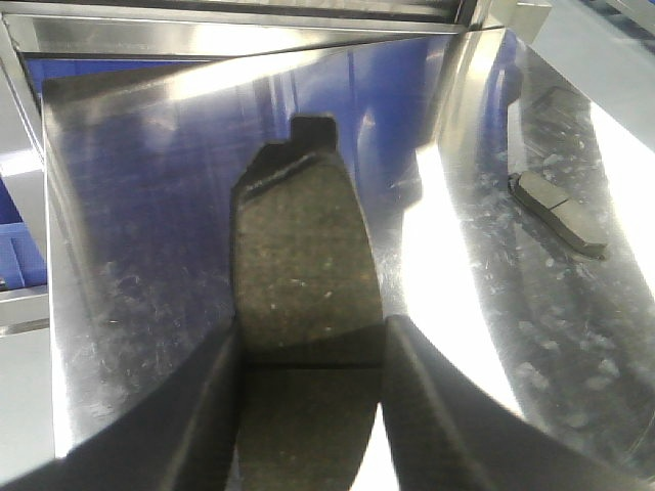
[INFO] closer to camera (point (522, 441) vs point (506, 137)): point (522, 441)
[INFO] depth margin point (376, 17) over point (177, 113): 17 centimetres
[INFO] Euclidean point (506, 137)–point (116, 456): 56 centimetres
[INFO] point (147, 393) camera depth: 33 centimetres
